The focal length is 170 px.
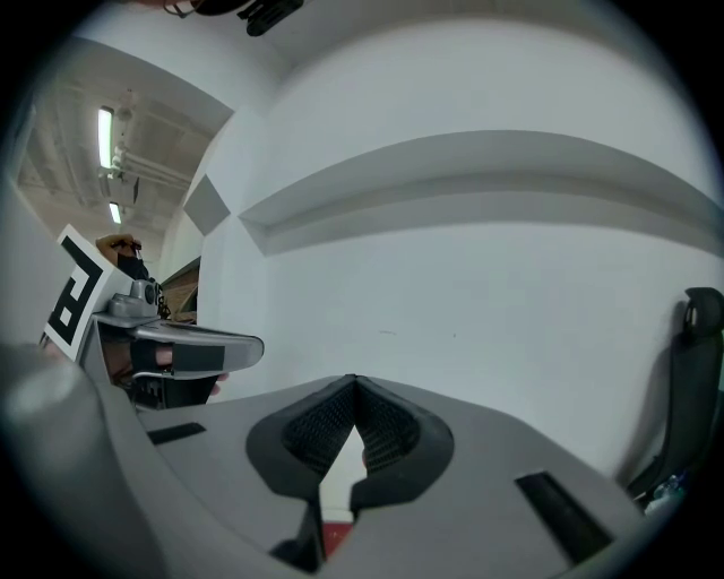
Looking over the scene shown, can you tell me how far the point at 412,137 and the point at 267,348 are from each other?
0.867 metres

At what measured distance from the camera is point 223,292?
556 millimetres

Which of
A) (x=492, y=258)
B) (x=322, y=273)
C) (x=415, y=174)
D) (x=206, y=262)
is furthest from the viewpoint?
(x=206, y=262)

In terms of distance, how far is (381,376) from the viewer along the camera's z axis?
17.51 inches

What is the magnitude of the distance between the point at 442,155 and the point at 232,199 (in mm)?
782

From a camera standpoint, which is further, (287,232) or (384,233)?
(287,232)

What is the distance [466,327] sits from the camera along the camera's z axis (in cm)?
36.7

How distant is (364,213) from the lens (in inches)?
20.07

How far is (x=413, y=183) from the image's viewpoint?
0.448 metres

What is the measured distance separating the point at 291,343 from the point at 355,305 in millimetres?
309

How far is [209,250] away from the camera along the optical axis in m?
0.648

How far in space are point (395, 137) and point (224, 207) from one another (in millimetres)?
696

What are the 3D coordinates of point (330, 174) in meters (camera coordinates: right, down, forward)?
(-0.088, -0.321, 0.421)

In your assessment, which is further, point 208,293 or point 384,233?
point 208,293

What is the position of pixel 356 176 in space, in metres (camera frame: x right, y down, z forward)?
(-0.015, -0.321, 0.436)

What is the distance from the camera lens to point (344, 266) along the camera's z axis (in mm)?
524

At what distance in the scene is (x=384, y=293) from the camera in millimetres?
463

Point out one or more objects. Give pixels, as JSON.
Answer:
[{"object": "meat", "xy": [336, 538]}]
